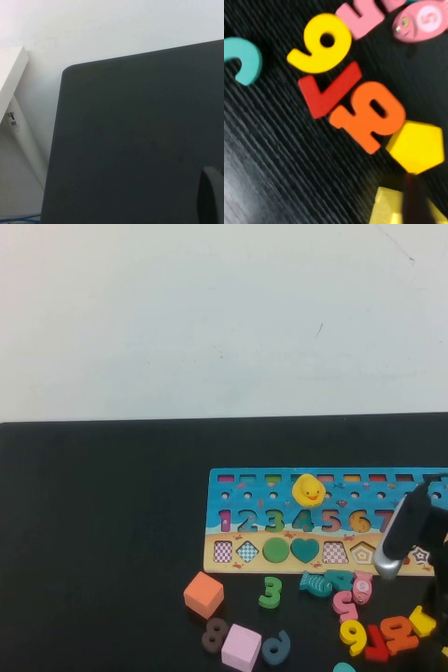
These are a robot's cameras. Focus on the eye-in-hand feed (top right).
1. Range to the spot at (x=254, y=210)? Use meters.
0.188 meters
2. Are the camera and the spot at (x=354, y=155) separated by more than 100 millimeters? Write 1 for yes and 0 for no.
1
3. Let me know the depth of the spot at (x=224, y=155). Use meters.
0.182 meters
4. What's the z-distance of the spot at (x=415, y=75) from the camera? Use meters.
0.197 meters
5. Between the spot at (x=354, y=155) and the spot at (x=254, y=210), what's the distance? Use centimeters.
7.6 centimeters
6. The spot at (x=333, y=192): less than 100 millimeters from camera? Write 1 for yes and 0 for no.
0
